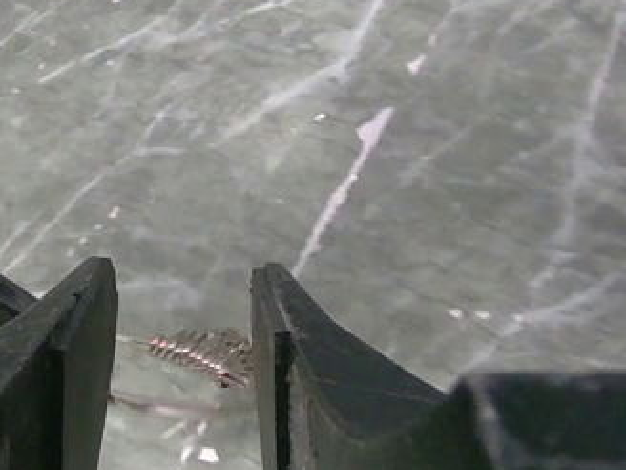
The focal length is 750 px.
Input: What distance lies between the small brownish toothed key seen at (208, 350) and the tips of the gripper, in centimetres?
Output: The straight-line distance between the gripper tips and the small brownish toothed key seen at (208, 350) is 19.8 centimeters.
